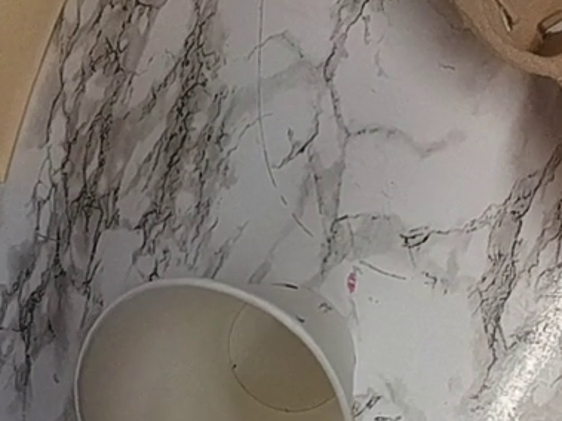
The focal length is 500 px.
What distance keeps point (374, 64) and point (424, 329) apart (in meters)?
0.129

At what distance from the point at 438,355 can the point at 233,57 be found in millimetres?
180

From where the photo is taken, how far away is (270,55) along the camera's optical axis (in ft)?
0.813

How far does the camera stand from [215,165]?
252 mm

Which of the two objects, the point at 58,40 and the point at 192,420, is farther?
the point at 58,40

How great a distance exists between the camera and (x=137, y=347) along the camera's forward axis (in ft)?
0.534

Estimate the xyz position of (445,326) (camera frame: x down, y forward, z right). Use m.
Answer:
(0.054, 0.219, 0.076)

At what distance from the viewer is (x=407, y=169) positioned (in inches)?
8.95

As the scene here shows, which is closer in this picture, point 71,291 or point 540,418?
point 540,418

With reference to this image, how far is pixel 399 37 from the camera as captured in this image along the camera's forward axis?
23.1 centimetres

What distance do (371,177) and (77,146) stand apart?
16.9 centimetres

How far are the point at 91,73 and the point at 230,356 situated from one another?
18.0 cm

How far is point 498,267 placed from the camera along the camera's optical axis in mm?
214

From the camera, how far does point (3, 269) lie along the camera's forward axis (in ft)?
0.947

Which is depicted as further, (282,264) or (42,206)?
(42,206)

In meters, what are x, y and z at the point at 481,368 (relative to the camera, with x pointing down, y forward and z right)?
(0.074, 0.213, 0.093)

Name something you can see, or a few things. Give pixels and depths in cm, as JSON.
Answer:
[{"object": "unlidded paper cup", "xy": [215, 409], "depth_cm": 20.8}, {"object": "desk", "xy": [412, 178], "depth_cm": 22.7}]

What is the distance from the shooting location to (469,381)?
214 millimetres
